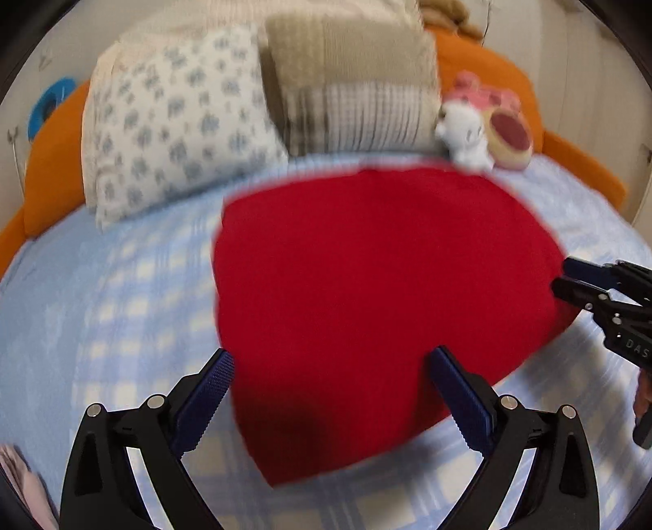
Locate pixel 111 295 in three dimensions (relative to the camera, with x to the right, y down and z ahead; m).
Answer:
(-0.263, 0.020, 0.227)

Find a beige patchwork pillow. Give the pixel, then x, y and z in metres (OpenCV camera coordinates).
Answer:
[358,102], at (0.060, -0.326, 0.382)

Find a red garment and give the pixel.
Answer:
[379, 285]

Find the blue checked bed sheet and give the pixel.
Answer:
[101,310]

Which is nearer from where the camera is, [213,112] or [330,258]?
[330,258]

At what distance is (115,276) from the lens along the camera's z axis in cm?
25.0

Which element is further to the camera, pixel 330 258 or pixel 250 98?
pixel 250 98

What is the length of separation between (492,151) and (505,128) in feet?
0.273

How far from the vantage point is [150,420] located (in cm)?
5.5

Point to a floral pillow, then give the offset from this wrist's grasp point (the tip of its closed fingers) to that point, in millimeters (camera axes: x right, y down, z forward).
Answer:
(175, 135), offset (-247, -271, 181)

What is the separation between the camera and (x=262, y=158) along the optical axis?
43.0 centimetres

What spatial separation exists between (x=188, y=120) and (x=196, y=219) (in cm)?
18.4

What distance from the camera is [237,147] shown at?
388 mm

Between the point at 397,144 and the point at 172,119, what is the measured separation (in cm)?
42.8

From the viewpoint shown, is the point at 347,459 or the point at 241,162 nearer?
the point at 347,459

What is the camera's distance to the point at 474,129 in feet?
1.268

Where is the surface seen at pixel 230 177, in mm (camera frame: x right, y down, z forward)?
(-172, -182, 408)

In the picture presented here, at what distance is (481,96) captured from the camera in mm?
390

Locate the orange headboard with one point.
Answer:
[53,171]

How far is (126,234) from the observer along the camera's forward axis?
0.321 m

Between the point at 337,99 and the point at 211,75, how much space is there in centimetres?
23.9

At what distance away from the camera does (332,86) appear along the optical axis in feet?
1.182
